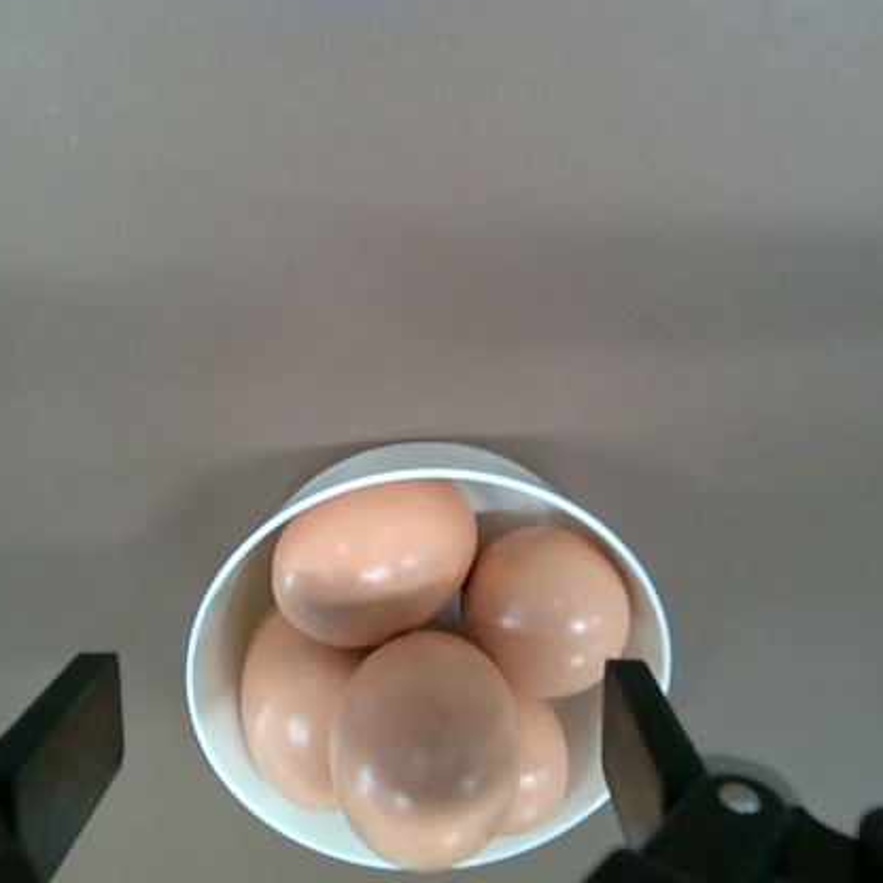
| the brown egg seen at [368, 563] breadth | 37 millimeters |
